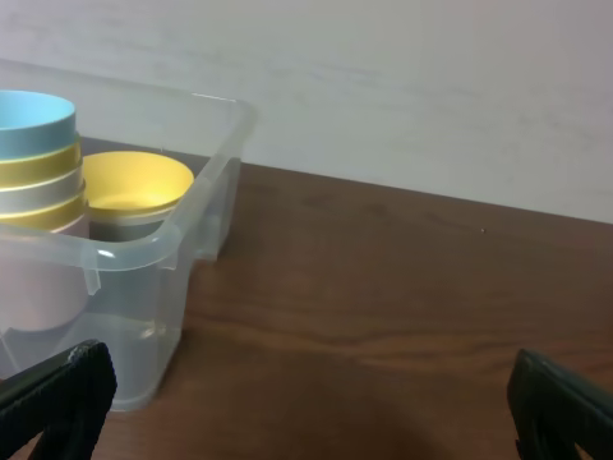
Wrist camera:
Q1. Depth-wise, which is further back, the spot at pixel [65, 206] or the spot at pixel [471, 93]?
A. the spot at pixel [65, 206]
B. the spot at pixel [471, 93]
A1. B.

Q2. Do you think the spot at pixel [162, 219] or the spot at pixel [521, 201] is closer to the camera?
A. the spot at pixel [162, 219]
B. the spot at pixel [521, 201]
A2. A.

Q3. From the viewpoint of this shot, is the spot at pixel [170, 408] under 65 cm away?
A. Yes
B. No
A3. A.

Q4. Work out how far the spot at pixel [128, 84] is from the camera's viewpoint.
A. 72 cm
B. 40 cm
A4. B.

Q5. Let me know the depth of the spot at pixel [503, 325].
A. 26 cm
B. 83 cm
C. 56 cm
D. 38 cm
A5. D.

